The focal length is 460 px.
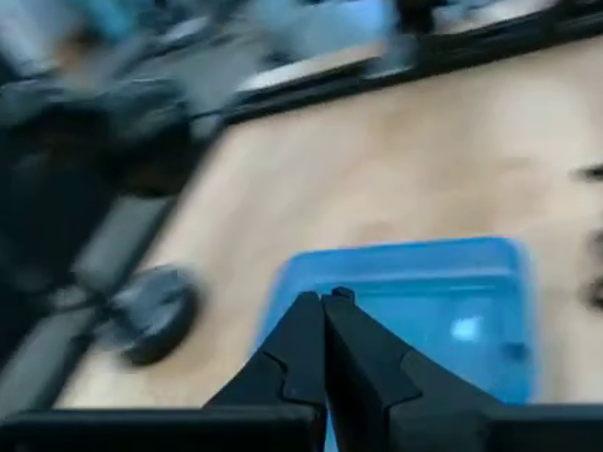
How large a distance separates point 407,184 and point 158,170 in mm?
280

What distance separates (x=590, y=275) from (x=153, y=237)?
21.56 inches

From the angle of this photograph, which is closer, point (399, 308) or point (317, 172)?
point (399, 308)

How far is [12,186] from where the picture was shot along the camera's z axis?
2113 mm

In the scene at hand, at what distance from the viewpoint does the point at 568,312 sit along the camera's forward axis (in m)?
0.36

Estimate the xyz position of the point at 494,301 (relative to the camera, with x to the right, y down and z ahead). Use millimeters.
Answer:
(158, 62, 389)

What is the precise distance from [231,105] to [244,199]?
0.942 feet

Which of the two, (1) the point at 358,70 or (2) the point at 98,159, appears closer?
(2) the point at 98,159

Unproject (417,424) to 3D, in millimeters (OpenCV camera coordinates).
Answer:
(13, 23, 54)

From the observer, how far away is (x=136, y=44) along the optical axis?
13.164 feet

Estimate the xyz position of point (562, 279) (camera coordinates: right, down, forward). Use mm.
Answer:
(209, 43, 382)

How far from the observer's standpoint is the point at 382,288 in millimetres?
444

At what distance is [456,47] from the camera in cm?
67.0

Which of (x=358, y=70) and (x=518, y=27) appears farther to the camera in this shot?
(x=358, y=70)

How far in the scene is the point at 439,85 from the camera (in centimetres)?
66.5

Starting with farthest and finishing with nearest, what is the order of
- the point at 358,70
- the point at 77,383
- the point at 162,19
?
the point at 162,19, the point at 358,70, the point at 77,383

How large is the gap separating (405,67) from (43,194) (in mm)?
2227

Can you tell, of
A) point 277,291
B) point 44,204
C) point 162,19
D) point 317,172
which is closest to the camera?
point 277,291

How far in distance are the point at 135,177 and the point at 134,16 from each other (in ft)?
13.48

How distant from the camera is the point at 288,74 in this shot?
85.8 centimetres

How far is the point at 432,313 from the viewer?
15.93 inches

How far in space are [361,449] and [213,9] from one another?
4.24 meters

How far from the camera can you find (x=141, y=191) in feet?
1.51
